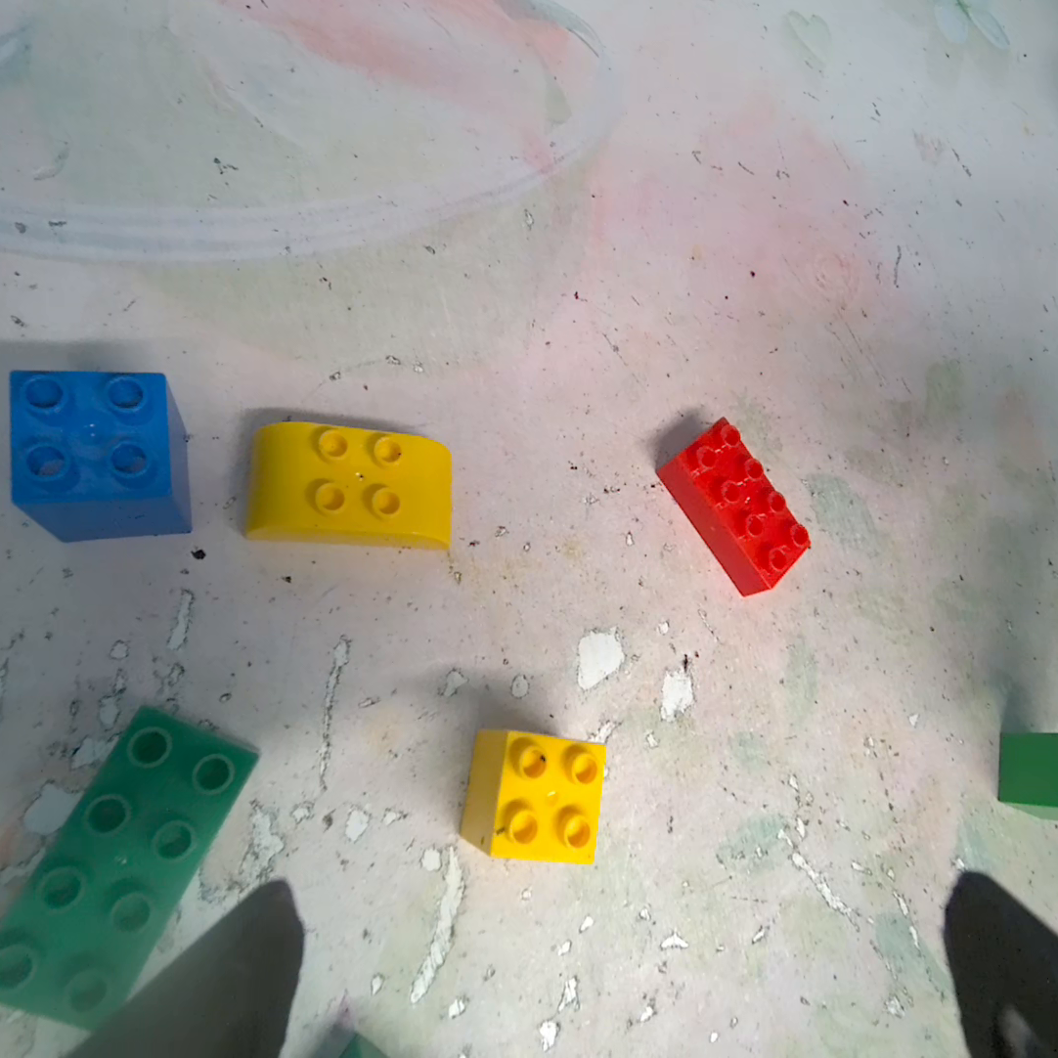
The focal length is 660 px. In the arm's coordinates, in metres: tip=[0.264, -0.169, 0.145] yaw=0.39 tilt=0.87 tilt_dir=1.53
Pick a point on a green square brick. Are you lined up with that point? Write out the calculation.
Green square brick: at (72, 942)
Where the gripper would land, going straight down: (434, 802)
Error right in the image ≈ -0.085 m
Error up in the image ≈ -0.023 m
Image right, in the arm's axes = (cos(yaw), sin(yaw)) = (cos(0.39), sin(0.39)) = (0.925, 0.380)
Image up, in the arm's axes = (-sin(yaw), cos(yaw)) = (-0.380, 0.925)
Move = error right × image right + error up × image up = -0.085 × (0.925, 0.380) + (-0.023) × (-0.380, 0.925) = (-0.070, -0.054) m
Target = tip + move = (0.264, -0.169) + (-0.070, -0.054) = (0.194, -0.223) m
Distance to move = √((-0.070)² + (-0.054)²) = 0.088 m
Lined up (within 0.02 m)? 0.088 ≥ 0.02, so no
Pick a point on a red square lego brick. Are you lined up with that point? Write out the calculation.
Red square lego brick: at (718, 485)
Where the gripper would land, going straight down: (434, 802)
Error right in the image ≈ 0.098 m
Error up in the image ≈ 0.108 m
Image right, in the arm's axes = (cos(yaw), sin(yaw)) = (cos(0.39), sin(0.39)) = (0.925, 0.380)
Image up, in the arm's axes = (-sin(yaw), cos(yaw)) = (-0.380, 0.925)
Move = error right × image right + error up × image up = 0.098 × (0.925, 0.380) + 0.108 × (-0.380, 0.925) = (0.050, 0.137) m
Target = tip + move = (0.264, -0.169) + (0.050, 0.137) = (0.314, -0.032) m
Distance to move = √(0.050² + 0.137²) = 0.146 m
Lined up (within 0.02 m)? 0.146 ≥ 0.02, so no
